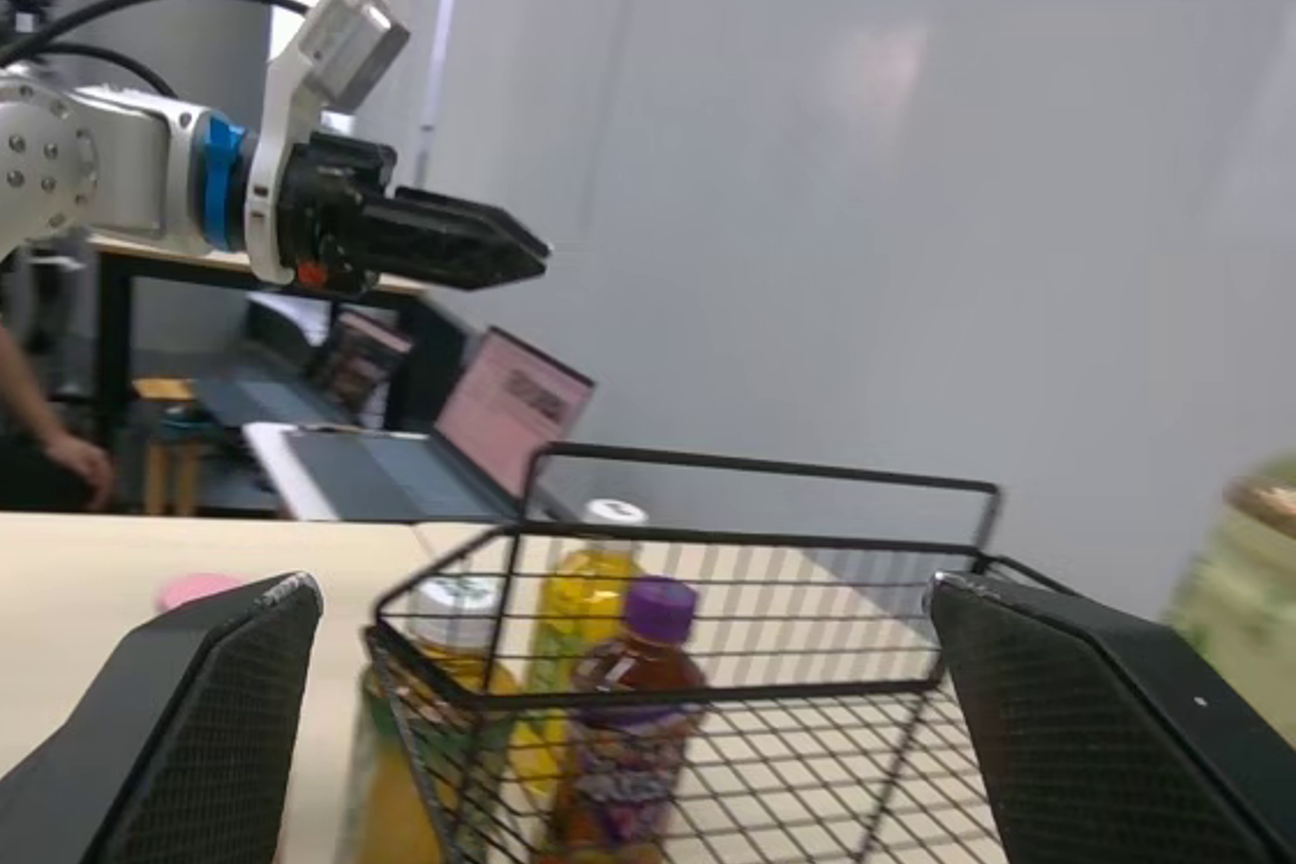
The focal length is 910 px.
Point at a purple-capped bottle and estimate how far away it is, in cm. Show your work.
Position in the image: (599, 853)
Opposite edges: (570, 734), (685, 759)
Span in the image = √((685 − 570)² + (759 − 734)²) = 118 px
Physical span ≈ 4.6 cm
Distance = focal length × physical span ÷ span in the image = 910 × 4.6 ÷ 118 = 35.5 cm
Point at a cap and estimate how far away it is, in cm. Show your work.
Position in the image: (661, 604)
Opposite edges: (626, 600), (693, 617)
Span in the image = √((693 − 626)² + (617 − 600)²) = 69 px
Physical span ≈ 2.6 cm
Distance = focal length × physical span ÷ span in the image = 910 × 2.6 ÷ 69 = 34.3 cm
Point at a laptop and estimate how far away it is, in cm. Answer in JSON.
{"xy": [518, 403], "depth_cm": 123.4}
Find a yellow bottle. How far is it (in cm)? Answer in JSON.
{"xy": [581, 615], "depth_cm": 39.9}
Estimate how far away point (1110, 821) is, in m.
0.071
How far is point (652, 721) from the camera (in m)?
0.343
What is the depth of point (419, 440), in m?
1.392
